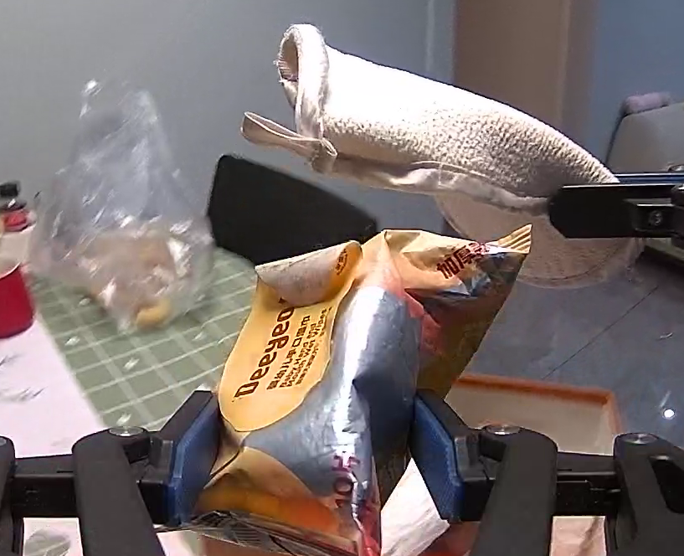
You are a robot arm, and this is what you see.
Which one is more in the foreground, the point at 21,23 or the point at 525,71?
The point at 21,23.
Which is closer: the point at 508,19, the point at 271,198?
The point at 271,198.
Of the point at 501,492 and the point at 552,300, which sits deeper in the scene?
The point at 552,300.
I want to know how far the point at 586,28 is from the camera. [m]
Around 2.23 meters.
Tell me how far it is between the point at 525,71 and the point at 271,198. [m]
Around 1.95 meters.
